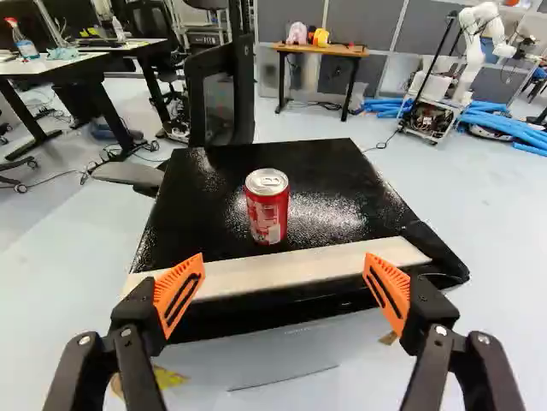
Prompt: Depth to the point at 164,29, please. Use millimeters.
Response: 1989 millimeters from the camera.

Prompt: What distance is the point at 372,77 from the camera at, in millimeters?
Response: I'd estimate 2696 millimeters.

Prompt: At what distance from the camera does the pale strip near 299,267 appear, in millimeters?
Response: That's 291 millimeters.

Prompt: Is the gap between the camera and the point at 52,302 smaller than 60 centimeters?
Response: no

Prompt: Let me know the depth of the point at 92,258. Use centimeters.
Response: It's roughly 116.8 centimeters from the lens.

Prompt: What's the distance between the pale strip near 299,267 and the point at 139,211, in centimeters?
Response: ~154.0 centimeters

